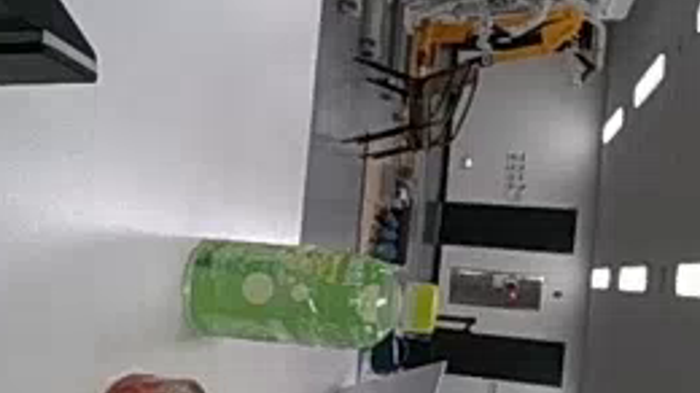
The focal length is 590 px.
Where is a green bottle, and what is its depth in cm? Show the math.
Location: (292, 297)
Opposite edges: (181, 283), (398, 304)
Apparent span = √((398 − 181)² + (304 − 283)²) = 218 px
Actual span ≈ 13.3 cm
Depth = focal length × actual span / apparent span = 590 × 13.3 / 218 = 36.0 cm
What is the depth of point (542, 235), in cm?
1070.9
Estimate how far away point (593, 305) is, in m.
9.745
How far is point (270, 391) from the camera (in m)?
0.536
